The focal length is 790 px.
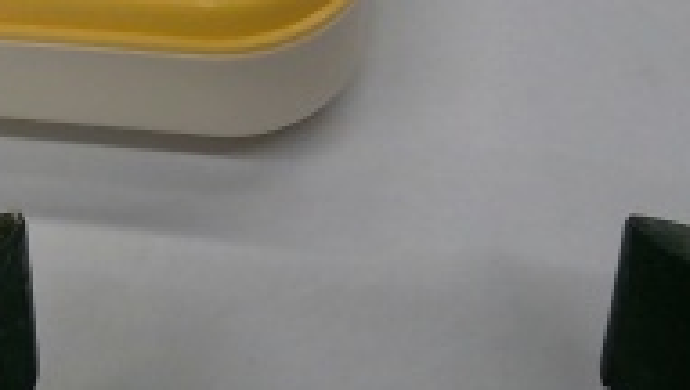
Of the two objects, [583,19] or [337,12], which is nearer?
[337,12]

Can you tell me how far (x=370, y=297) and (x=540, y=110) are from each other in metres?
0.051

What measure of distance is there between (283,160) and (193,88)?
25mm

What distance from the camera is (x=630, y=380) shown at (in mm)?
94

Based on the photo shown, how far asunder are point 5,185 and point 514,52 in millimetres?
100

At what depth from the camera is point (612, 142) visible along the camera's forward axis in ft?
0.481

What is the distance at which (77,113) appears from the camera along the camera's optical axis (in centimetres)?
13.0

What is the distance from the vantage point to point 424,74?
0.508ft

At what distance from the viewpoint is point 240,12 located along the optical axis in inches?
4.44

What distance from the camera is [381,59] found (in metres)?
0.157

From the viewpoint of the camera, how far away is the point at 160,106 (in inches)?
4.98

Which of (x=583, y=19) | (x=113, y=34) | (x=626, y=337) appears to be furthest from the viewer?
(x=583, y=19)

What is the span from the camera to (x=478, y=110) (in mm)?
150

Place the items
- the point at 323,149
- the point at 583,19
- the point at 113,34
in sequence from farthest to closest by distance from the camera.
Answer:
the point at 583,19 → the point at 323,149 → the point at 113,34

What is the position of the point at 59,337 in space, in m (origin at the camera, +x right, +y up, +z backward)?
(-0.045, -0.022, -0.118)

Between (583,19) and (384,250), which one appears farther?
(583,19)

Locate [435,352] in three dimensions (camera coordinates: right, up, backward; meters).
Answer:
(0.013, -0.024, -0.120)

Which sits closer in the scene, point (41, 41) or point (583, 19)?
point (41, 41)

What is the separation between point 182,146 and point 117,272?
2.8cm

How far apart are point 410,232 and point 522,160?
0.026 m

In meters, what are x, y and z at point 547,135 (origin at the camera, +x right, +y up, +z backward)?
(0.036, 0.011, -0.147)

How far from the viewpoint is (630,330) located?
93 millimetres
